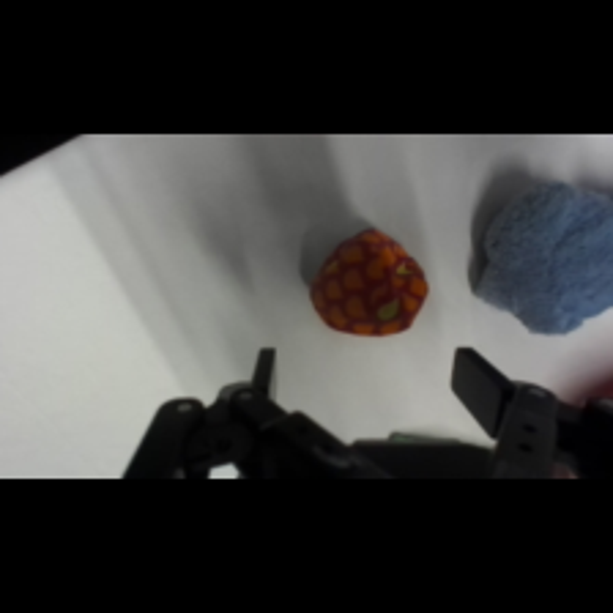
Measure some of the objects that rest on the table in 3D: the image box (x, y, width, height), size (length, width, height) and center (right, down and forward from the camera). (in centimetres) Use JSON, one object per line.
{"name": "orange patterned bean bag", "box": [312, 230, 118, 107], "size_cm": [5.5, 5.0, 6.1], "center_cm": [3.3, -1.4, 19.1]}

